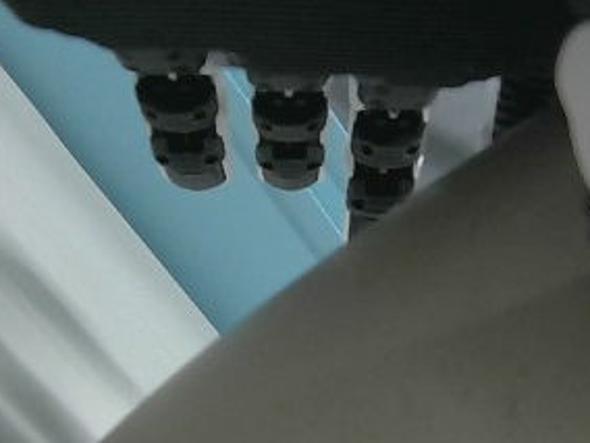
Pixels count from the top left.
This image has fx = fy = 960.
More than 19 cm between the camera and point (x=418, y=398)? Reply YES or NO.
NO.
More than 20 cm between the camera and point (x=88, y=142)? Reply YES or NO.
YES.
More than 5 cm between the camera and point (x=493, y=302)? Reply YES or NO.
YES.
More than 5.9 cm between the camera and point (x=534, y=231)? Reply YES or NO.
YES.
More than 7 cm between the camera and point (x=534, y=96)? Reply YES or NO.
YES.
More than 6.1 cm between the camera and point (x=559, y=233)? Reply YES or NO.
YES.
